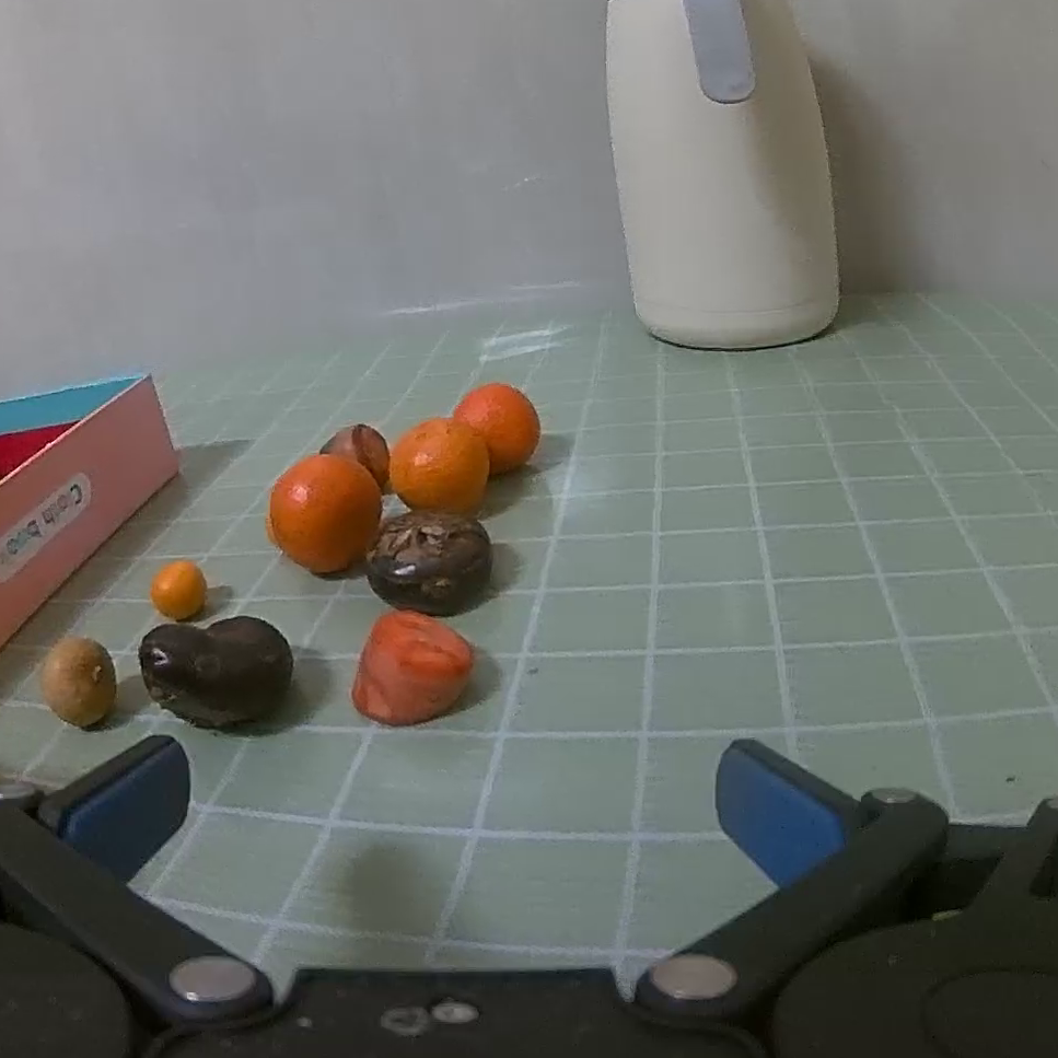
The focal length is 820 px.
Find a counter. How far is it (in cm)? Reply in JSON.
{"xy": [860, 577], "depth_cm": 23.5}
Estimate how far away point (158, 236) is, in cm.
63.0
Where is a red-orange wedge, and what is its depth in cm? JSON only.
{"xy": [411, 666], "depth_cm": 21.3}
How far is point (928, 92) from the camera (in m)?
0.417
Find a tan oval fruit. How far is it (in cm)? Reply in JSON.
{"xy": [80, 677], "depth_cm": 23.4}
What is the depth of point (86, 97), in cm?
57.6
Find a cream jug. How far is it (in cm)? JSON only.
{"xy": [720, 139], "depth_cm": 37.0}
